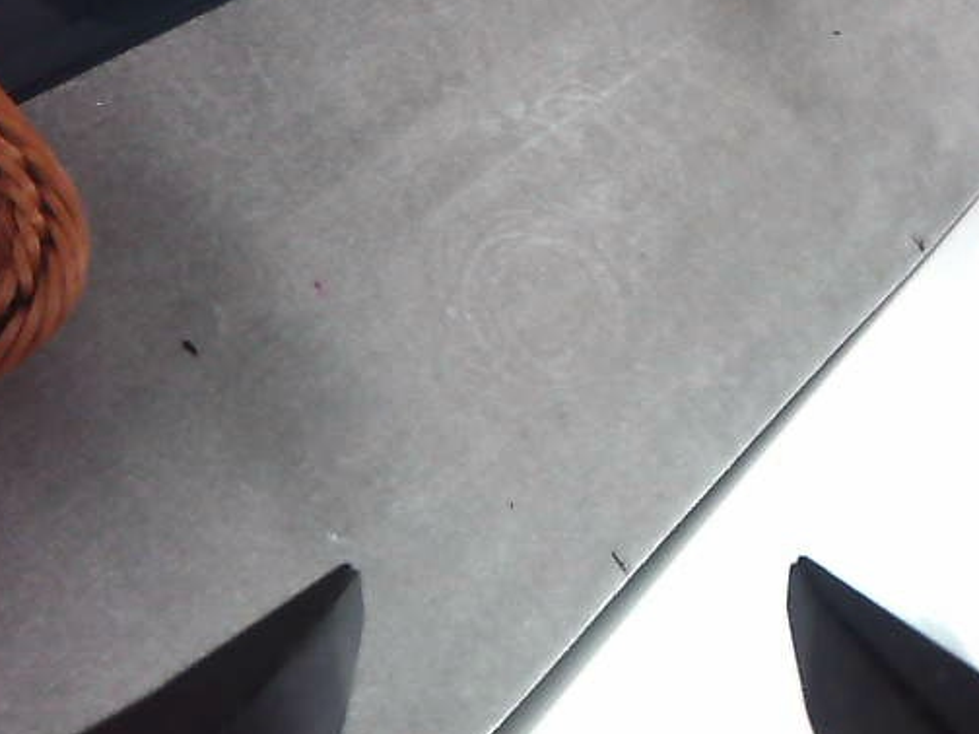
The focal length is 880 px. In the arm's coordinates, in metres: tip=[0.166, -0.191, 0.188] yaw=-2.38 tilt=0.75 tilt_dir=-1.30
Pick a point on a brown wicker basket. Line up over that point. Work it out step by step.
Brown wicker basket: at (12, 212)
Spot straight below the gripper: (360, 617)
Gap right in the image ≈ -0.095 m
Gap up in the image ≈ 0.084 m
Image right, in the arm's axes = (cos(yaw), sin(yaw)) = (cos(-2.38), sin(-2.38)) = (-0.724, -0.690)
Image up, in the arm's axes = (-sin(yaw), cos(yaw)) = (0.690, -0.724)
Move = gap right · image right + gap up · image up = -0.095 · (-0.724, -0.690) + 0.084 · (0.690, -0.724) = (0.127, 0.005) m
Target = tip + move = (0.166, -0.191) + (0.127, 0.005) = (0.293, -0.186) m
Distance to move = √(0.127² + 0.005²) = 0.127 m
Already lined up (within 0.02 m)? 0.127 ≥ 0.02, so no
